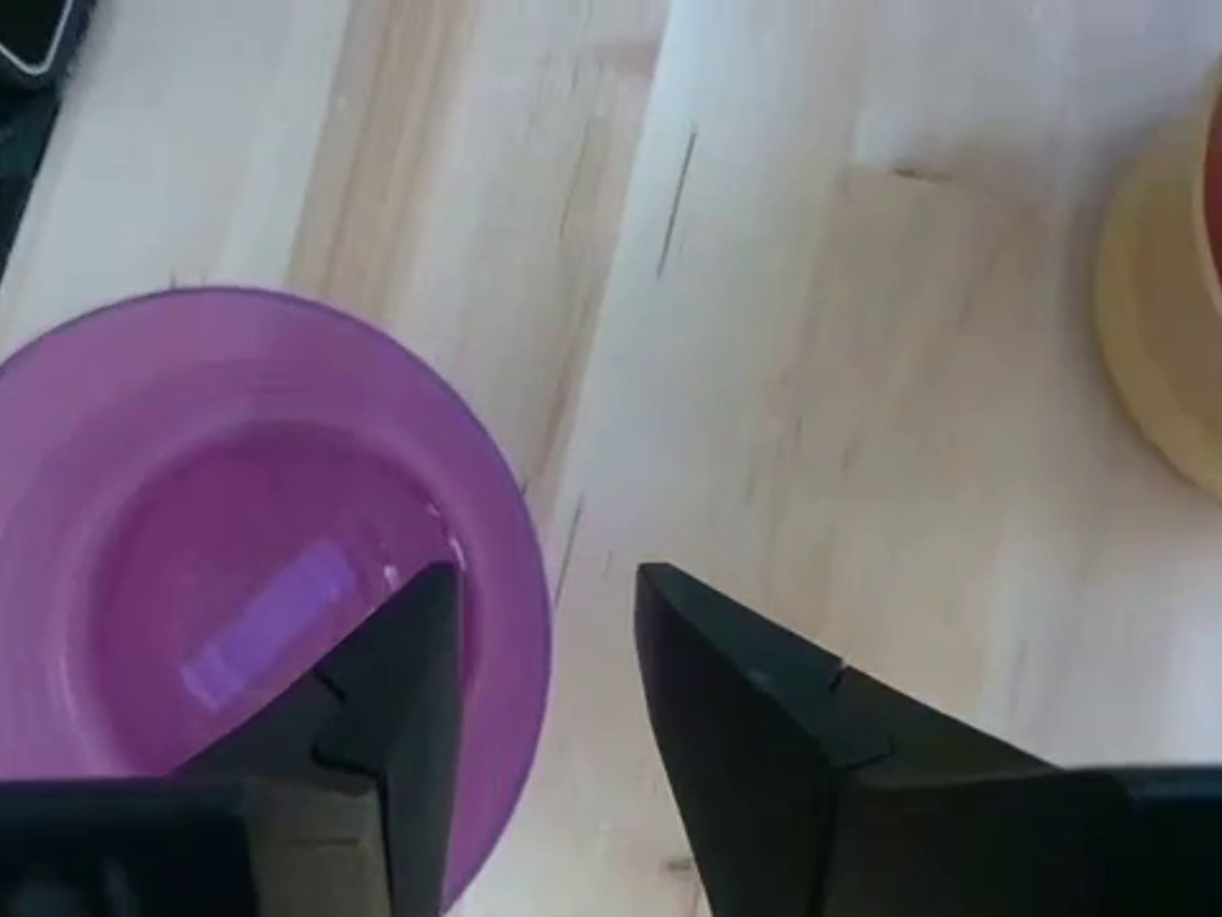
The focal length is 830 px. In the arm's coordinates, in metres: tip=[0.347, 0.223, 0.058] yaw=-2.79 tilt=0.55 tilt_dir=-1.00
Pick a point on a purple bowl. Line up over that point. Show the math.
Purple bowl: pixel (189, 574)
Where the gripper would land: (588, 605)
Gap right in the picture ≈ -0.085 m
Gap up in the picture ≈ 0.007 m
Picture right, in the arm's axes = (cos(yaw), sin(yaw)) = (cos(-2.79), sin(-2.79)) = (-0.939, -0.344)
Picture up, in the arm's axes = (-sin(yaw), cos(yaw)) = (0.344, -0.939)
Move = gap right * picture right + gap up * picture up = -0.085 * (-0.939, -0.344) + 0.007 * (0.344, -0.939) = (0.082, 0.023) m
New position = tip + move = (0.347, 0.223) + (0.082, 0.023) = (0.429, 0.246) m
Length of the move = sqrt(0.082^2 + 0.023^2) = 0.085 m
Lined up before moving (within 0.02 m)? 0.085 >= 0.02, so no
